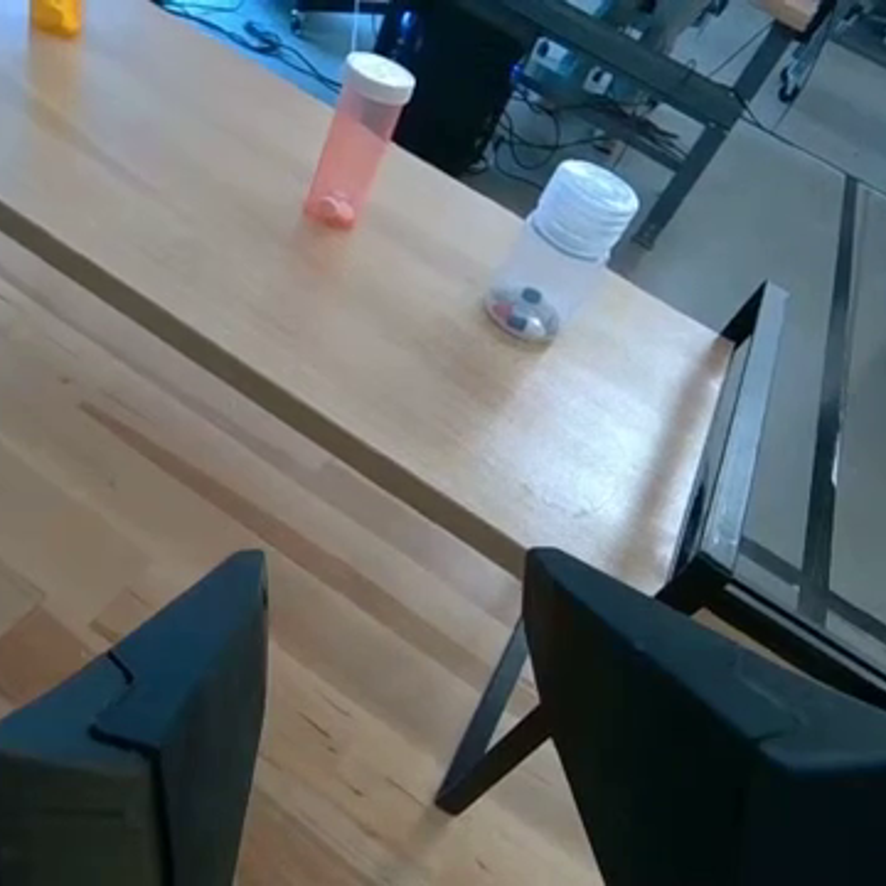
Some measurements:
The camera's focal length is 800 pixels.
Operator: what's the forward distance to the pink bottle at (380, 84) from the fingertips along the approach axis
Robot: 0.213 m in the pointing direction.
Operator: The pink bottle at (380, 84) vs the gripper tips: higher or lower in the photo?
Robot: In the photo, the pink bottle at (380, 84) appears higher than the gripper tips.
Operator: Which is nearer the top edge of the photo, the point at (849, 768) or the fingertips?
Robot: The fingertips are closer to the top edge than the point at (849, 768).
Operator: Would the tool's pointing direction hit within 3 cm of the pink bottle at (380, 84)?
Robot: Nope
